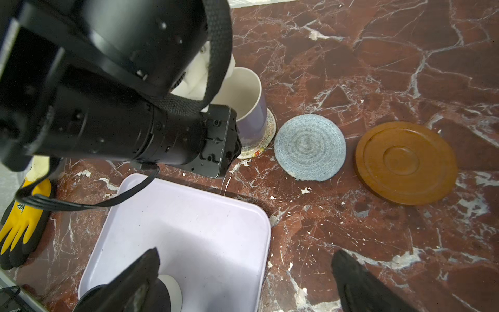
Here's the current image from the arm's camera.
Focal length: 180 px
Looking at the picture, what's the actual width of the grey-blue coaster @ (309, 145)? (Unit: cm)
I'd estimate 10.6cm.
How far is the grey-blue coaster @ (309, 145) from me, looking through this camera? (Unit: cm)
Its depth is about 27.9cm.
